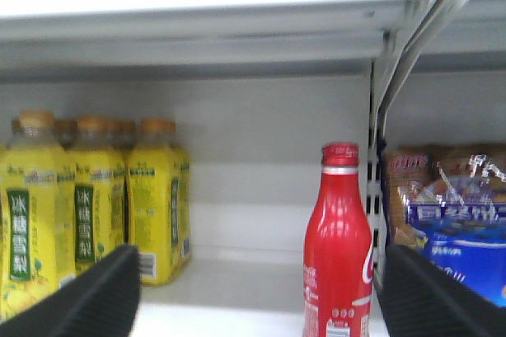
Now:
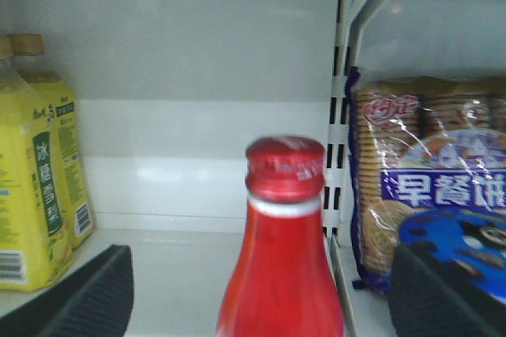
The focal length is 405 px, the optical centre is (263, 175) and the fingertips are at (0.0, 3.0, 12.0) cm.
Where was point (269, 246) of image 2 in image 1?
[332, 190]
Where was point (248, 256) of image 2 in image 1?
[322, 197]
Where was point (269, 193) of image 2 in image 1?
[332, 164]
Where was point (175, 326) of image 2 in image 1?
[259, 305]
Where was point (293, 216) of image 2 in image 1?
[343, 173]
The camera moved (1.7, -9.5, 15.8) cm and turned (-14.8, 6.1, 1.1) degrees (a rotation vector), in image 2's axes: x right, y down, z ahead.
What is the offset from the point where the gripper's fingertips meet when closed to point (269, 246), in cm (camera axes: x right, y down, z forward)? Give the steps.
In image 1: (332, 190)
Lens distortion: small
With the camera's turn undone = (332, 190) rotated by (14.8, -6.1, -1.1) degrees = (288, 83)
Shift in y = 83 − 246 = -163 px
Pixels from centre = 83 − 175 = -92 px
Depth = (focal length × move down − pixels from centre × move ahead) ÷ shift = (405 × (-9.5) − (-92) × 15.8) ÷ (-163) = (-3847.5 − (-1453.6)) ÷ (-163) = -2393.9 ÷ (-163) = 14.7 cm
Right of the camera = (x − centre x) × depth ÷ focal length = (269 − 263) × 14.7 ÷ 405 = 0.2 cm
Down from the camera = (y − centre y) × depth ÷ focal length = (246 − 175) × 14.7 ÷ 405 = 2.6 cm
Offset = (right, down, depth) − fingertips = (0.2, 2.6, 14.7) − (0.0, 3.0, 12.0) = (0.2, -0.4, 2.7) cm
If I closed now, would that point be between the fingertips? no
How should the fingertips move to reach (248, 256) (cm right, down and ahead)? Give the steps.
In image 1: (322, 197)
Lens distortion: small
With the camera's turn undone = (322, 197) rotated by (14.8, -6.1, -1.1) degrees = (278, 91)
Shift in y = 91 − 256 = -165 px
Pixels from centre = 91 − 175 = -84 px
Depth = (focal length × move down − pixels from centre × move ahead) ÷ shift = (405 × (-9.5) − (-84) × 15.8) ÷ (-165) = (-3847.5 − (-1327.2)) ÷ (-165) = -2520.3 ÷ (-165) = 15.3 cm
Right of the camera = (x − centre x) × depth ÷ focal length = (248 − 263) × 15.3 ÷ 405 = -0.6 cm
Down from the camera = (y − centre y) × depth ÷ focal length = (256 − 175) × 15.3 ÷ 405 = 3.1 cm
Offset = (right, down, depth) − fingertips = (-0.6, 3.1, 15.3) − (0.0, 3.0, 12.0) = (-0.6, 0.1, 3.3) cm
If I closed now, would that point be between the fingertips? no
